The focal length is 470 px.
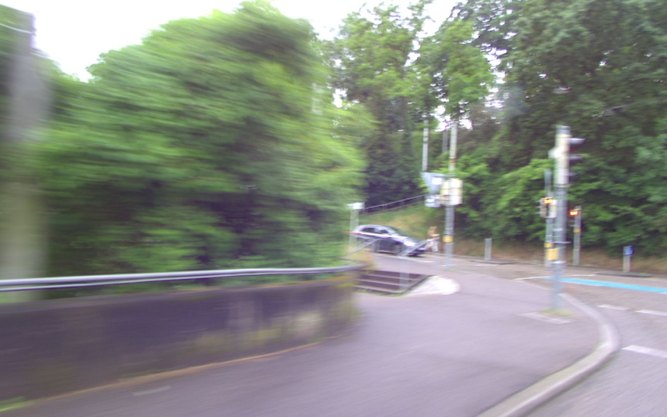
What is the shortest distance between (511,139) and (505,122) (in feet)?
8.88

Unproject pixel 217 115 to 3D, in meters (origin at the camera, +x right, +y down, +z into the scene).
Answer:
(-1.15, -0.88, 4.59)

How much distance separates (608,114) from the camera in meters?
27.0

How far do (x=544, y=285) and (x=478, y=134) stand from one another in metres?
24.7

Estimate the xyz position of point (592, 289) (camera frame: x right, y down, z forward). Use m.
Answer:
(6.70, 2.03, 12.43)

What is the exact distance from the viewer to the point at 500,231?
3143cm

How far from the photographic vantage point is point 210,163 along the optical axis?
5.10 metres

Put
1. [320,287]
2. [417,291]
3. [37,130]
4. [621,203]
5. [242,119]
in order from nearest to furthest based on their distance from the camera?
[37,130], [242,119], [320,287], [417,291], [621,203]

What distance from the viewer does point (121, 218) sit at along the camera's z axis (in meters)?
5.69

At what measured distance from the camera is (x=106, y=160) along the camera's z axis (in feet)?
13.6

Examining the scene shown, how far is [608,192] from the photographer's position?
1099 inches

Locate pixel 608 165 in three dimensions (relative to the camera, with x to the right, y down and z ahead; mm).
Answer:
(15347, -2252, 27277)

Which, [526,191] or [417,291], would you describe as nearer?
[417,291]

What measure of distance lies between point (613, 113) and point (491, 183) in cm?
825

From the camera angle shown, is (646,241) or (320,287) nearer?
(320,287)

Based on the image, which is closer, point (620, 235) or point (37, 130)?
point (37, 130)

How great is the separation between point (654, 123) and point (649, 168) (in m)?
5.73

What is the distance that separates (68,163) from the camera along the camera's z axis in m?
4.06

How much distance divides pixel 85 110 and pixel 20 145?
24.3 inches

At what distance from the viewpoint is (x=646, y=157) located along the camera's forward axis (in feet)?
84.3

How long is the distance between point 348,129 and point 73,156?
4.82 m

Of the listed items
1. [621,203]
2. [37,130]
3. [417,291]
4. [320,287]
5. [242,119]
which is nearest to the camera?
[37,130]

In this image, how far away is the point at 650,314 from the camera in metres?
8.61
